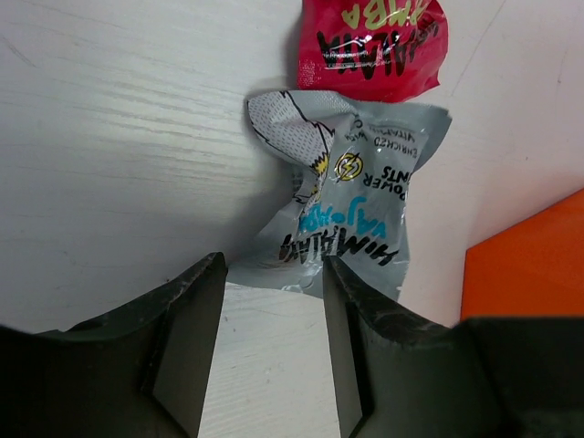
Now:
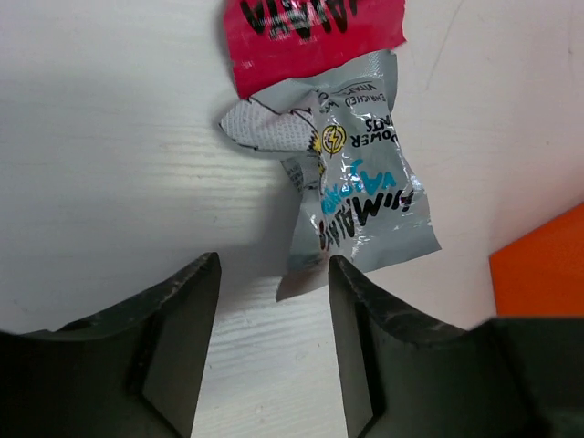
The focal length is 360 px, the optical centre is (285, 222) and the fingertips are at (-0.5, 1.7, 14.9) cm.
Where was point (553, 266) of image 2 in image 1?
[520, 266]
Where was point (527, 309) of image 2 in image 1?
[490, 301]
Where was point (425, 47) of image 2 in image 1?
[458, 57]
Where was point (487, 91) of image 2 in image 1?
[495, 105]
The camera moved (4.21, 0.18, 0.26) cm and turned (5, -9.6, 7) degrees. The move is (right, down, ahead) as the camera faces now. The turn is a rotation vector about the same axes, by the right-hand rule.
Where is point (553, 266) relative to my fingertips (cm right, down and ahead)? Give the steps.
In image 1: (520, 266)
Lens distortion: small
Without the rotation = (520, 266) rotated by (-5, 9.6, -7) degrees = (628, 269)
Parallax in x = 628 - 553 = 75 px
Pixels from centre = 628 - 285 = 343 px
Depth = (focal length * move right - pixels from centre * move ahead) / parallax = (360 * 4.21 - 343 * 0.26) / 75 = (1515.6 - 89.18) / 75 = 1426.42 / 75 = 19.0 cm
Right of the camera ~ 14.4 cm
Down from the camera ~ 2.4 cm
Offset = (right, down, depth) - fingertips = (14.4, 2.4, 19.0) - (-0.5, 1.7, 14.9) = (14.9, 0.7, 4.1) cm
If I closed now, would that point be between the fingertips? no
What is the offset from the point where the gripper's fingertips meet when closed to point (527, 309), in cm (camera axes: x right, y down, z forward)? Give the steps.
In image 1: (490, 301)
Lens distortion: small
Without the rotation = (490, 301) rotated by (-5, 9.6, -7) degrees = (597, 313)
Parallax in x = 597 - 527 = 70 px
Pixels from centre = 597 - 285 = 312 px
Depth = (focal length * move right - pixels from centre * move ahead) / parallax = (360 * 4.21 - 312 * 0.26) / 70 = (1515.6 - 81.12) / 70 = 1434.48 / 70 = 20.5 cm
Right of the camera ~ 14.0 cm
Down from the camera ~ 5.1 cm
Offset = (right, down, depth) - fingertips = (14.0, 5.1, 20.5) - (-0.5, 1.7, 14.9) = (14.5, 3.4, 5.6) cm
If I closed now, would that point be between the fingertips? no
